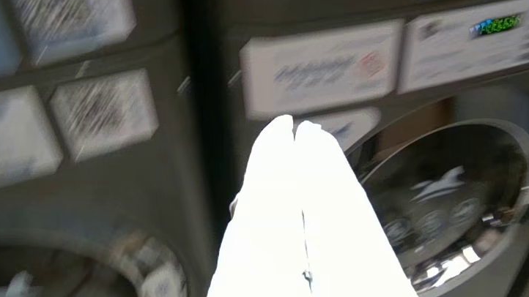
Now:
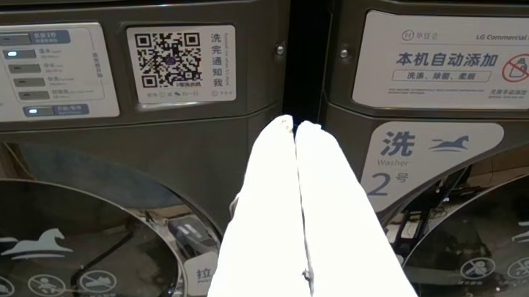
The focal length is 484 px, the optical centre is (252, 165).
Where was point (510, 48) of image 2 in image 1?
[359, 50]
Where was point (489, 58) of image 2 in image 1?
[346, 61]
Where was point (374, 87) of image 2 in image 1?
[267, 99]
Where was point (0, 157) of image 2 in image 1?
out of view
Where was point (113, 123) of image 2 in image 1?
[57, 170]
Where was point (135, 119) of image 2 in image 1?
[75, 164]
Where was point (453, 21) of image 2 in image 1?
[311, 38]
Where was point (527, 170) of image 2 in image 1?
[406, 141]
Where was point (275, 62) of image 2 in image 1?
[182, 94]
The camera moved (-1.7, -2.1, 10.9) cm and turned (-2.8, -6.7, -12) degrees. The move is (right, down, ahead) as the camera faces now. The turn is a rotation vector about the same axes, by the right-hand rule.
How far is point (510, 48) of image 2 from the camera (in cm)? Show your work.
Same point in image 1: (359, 50)
Lens distortion: small
Corrected for the turn = (359, 50) rotated by (2.8, 6.7, 12) degrees = (447, 52)
Parallax in x = 447 - 510 = -63 px
Pixels from centre = 447 - 252 = 195 px
Depth = (focal length · move right - pixels from centre · move ahead) / parallax = (484 · (-1.7) - 195 · 10.9) / (-63) = (-822.8 - 2125.5) / (-63) = -2948.3 / (-63) = 46.8 cm
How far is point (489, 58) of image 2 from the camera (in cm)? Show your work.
Same point in image 1: (346, 61)
Lens distortion: small
Corrected for the turn = (346, 61) rotated by (2.8, 6.7, 12) degrees = (431, 61)
Parallax in x = 431 - 489 = -58 px
Pixels from centre = 431 - 252 = 179 px
Depth = (focal length · move right - pixels from centre · move ahead) / parallax = (484 · (-1.7) - 179 · 10.9) / (-58) = (-822.8 - 1951.1) / (-58) = -2773.9 / (-58) = 47.8 cm
